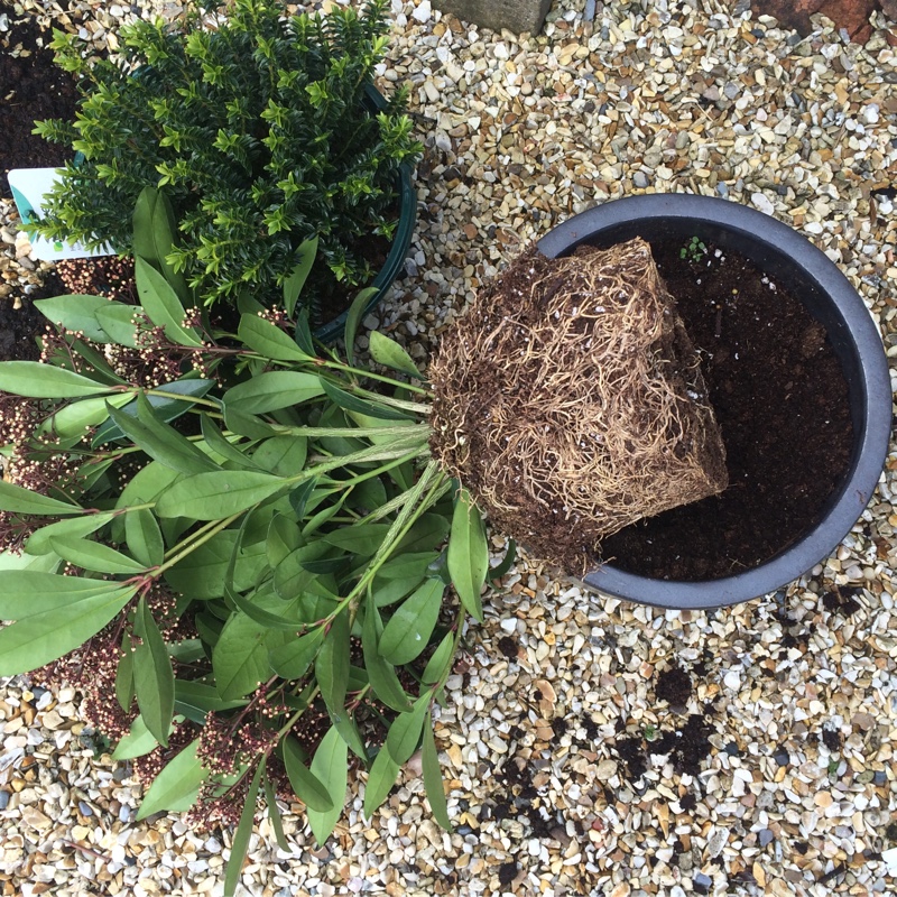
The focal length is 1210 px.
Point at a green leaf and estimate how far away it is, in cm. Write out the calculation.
Location: (153, 675)
Edges: (141, 595), (163, 746)
Size in the image = sqrt((163 - 141)^2 + (746 - 595)^2) = 153 px
Actual size ≈ 9.5 cm
Depth = focal length * actual size / size in the image = 1210 * 9.5 / 153 = 75.1 cm
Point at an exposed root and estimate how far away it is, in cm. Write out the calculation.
Location: (575, 400)
Edges: (562, 259), (589, 564)
Size in the image = sqrt((589 - 562)^2 + (564 - 259)^2) = 306 px
Actual size ≈ 19.8 cm
Depth = focal length * actual size / size in the image = 1210 * 19.8 / 306 = 78.3 cm
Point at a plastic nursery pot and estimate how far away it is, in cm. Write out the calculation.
Location: (398, 239)
Edges: (338, 338), (385, 98)
Size in the image = sqrt((385 - 338)^2 + (338 - 98)^2) = 245 px
Actual size ≈ 20.0 cm
Depth = focal length * actual size / size in the image = 1210 * 20.0 / 245 = 98.8 cm
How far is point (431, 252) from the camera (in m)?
1.081
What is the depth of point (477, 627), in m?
1.048
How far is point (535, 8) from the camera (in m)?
1.066
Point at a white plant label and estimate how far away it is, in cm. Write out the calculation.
Location: (33, 209)
Edges: (16, 168), (73, 258)
Size in the image = sqrt((73 - 16)^2 + (258 - 168)^2) = 107 px
Actual size ≈ 8.3 cm
Depth = focal length * actual size / size in the image = 1210 * 8.3 / 107 = 93.9 cm
